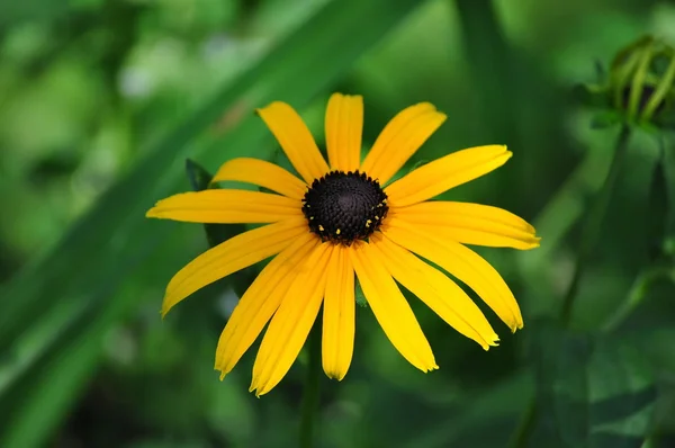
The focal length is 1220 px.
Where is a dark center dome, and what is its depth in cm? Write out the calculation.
Position in the image: (344, 206)
Opposite edges: (303, 211), (386, 202)
Size in the image = √((386 - 303)² + (211 - 202)²) = 83 px
True size ≈ 1.6 cm
Depth = focal length · true size / size in the image = 1220 · 1.6 / 83 = 23.5 cm
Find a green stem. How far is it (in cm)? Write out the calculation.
Position in the image: (594, 224)
Opposite edges: (563, 323), (628, 127)
Size in the image = √((628 - 563)² + (323 - 127)²) = 206 px
True size ≈ 4.4 cm
Depth = focal length · true size / size in the image = 1220 · 4.4 / 206 = 26.1 cm
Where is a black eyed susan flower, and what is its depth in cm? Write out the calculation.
Position in the image: (350, 242)
Opposite edges: (171, 279), (525, 222)
Size in the image = √((525 - 171)² + (279 - 222)²) = 359 px
True size ≈ 6.7 cm
Depth = focal length · true size / size in the image = 1220 · 6.7 / 359 = 22.8 cm
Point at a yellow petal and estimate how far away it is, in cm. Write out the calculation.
Position in the image: (226, 207)
Opposite edges: (147, 211), (302, 207)
Size in the image = √((302 - 147)² + (211 - 207)²) = 155 px
True size ≈ 2.9 cm
Depth = focal length · true size / size in the image = 1220 · 2.9 / 155 = 22.8 cm
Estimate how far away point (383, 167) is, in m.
0.24
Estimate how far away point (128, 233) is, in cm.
32.0
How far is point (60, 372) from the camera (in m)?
0.32
